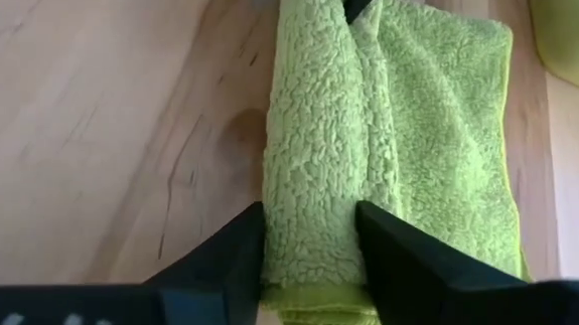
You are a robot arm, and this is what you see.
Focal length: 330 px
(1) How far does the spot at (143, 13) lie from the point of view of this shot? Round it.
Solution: 4 inches
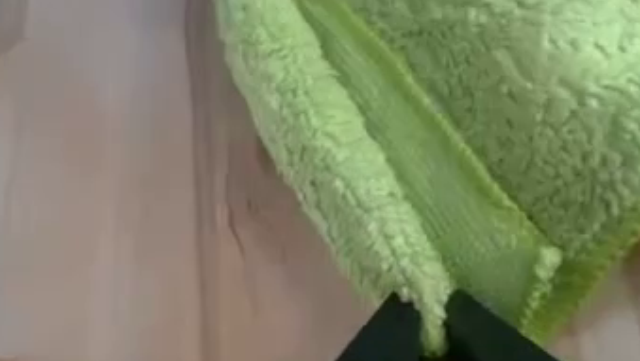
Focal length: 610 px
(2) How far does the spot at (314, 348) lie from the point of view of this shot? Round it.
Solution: 5 inches
